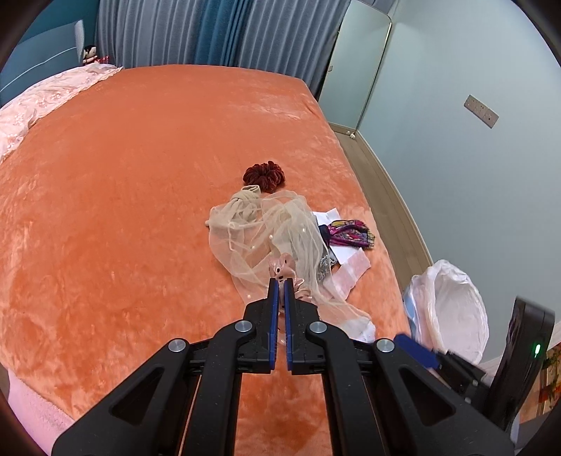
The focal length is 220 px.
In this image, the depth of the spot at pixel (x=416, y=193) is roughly 124 centimetres.
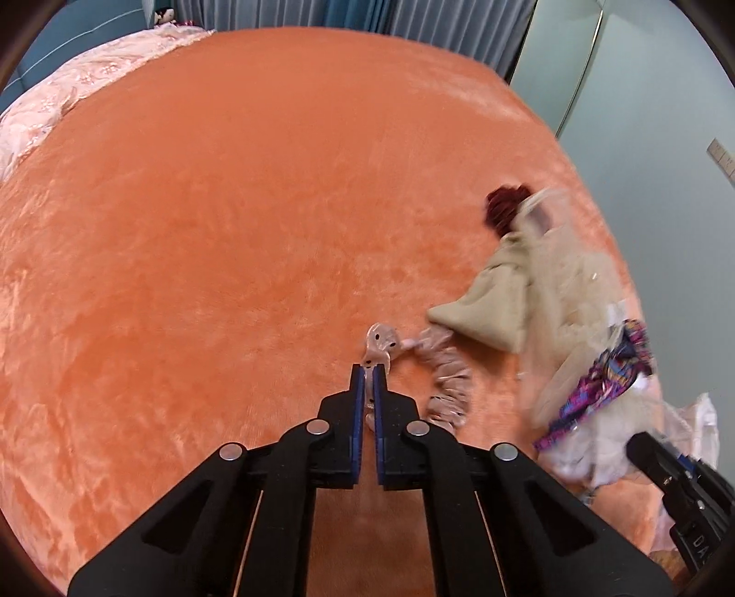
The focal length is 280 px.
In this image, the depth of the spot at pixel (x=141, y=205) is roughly 19 centimetres.
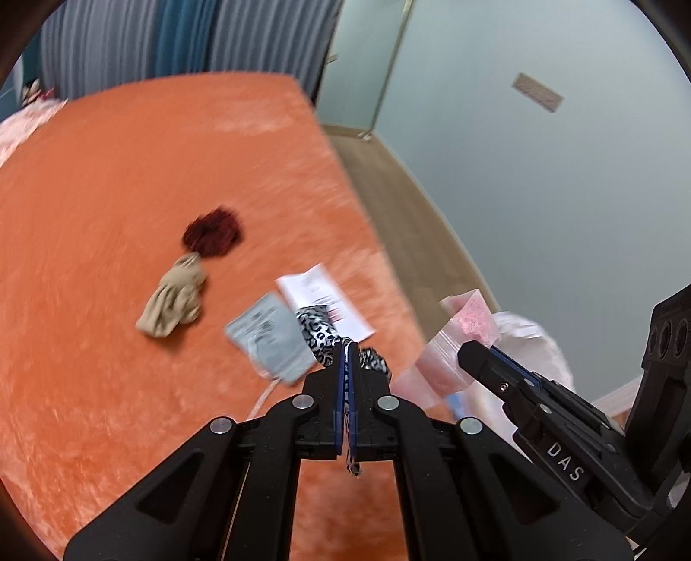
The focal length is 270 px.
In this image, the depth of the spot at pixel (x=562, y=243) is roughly 75 centimetres.
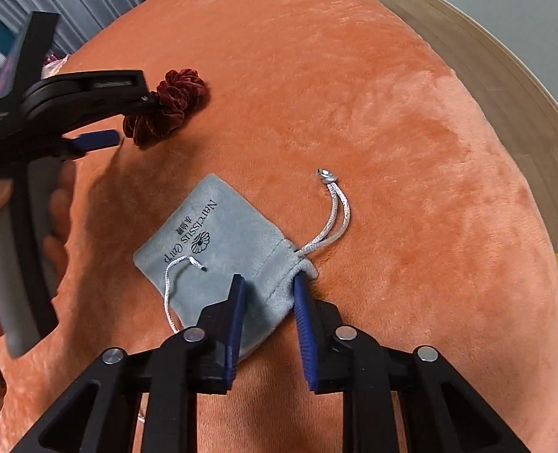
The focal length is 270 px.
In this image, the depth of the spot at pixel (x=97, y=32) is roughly 125 centimetres.
